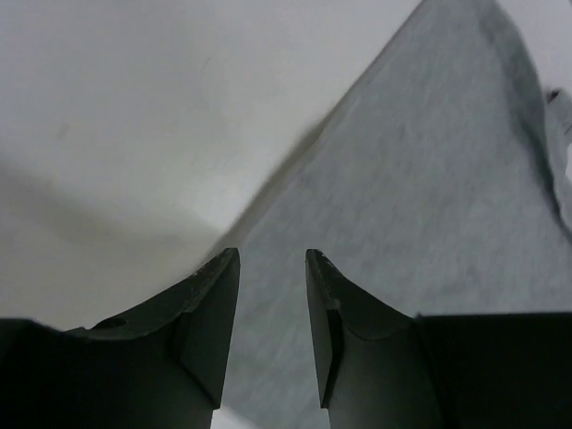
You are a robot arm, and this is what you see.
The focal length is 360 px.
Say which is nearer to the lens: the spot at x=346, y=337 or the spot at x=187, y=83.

spot at x=346, y=337

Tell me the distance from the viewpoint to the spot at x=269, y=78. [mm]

202

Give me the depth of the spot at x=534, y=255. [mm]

330

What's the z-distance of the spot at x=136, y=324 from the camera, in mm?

72

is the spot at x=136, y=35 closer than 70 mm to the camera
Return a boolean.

false

